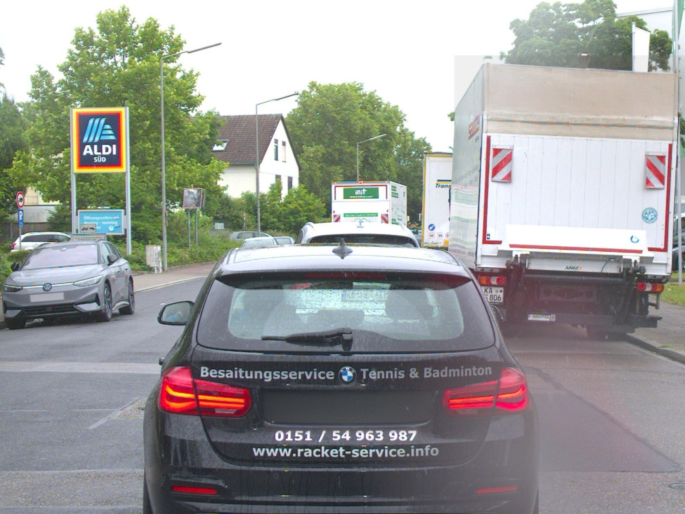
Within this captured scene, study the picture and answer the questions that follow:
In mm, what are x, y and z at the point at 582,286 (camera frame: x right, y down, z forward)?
(3588, 435, 21903)

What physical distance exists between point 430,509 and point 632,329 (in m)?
16.0

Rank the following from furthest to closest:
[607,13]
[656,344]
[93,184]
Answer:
[607,13]
[93,184]
[656,344]

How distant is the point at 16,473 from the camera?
936 cm

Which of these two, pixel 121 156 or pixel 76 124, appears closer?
pixel 121 156

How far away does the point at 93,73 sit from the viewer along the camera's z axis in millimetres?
68105

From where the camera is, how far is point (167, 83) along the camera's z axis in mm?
65341

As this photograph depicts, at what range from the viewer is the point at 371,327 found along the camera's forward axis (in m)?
6.19

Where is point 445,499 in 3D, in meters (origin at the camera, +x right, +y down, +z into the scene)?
(0.41, 0.96, 5.84)

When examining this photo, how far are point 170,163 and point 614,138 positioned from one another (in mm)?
49848

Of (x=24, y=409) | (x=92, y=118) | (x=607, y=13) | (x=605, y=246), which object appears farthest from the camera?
(x=607, y=13)

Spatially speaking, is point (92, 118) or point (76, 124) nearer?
point (92, 118)

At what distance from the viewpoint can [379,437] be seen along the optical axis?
233 inches

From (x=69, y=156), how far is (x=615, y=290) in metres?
50.9

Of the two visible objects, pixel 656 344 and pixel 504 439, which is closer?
pixel 504 439

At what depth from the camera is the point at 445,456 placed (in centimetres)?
581

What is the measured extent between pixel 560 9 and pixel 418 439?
7189 cm

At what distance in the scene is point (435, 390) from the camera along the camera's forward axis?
583 cm

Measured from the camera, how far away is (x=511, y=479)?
5.81 metres

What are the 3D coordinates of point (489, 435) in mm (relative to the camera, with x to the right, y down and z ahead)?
(584, 705, 5822)

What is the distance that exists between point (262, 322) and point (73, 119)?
61182 millimetres

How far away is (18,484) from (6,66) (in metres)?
30.6

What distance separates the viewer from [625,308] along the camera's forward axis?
63.6 feet
